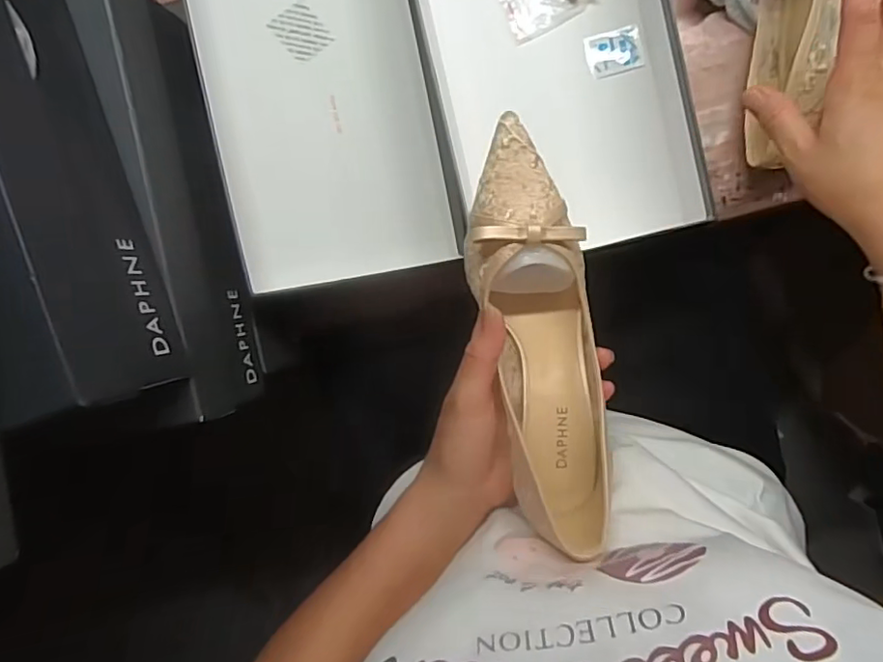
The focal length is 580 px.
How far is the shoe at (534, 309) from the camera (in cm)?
34.8
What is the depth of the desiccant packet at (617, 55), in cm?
49.5
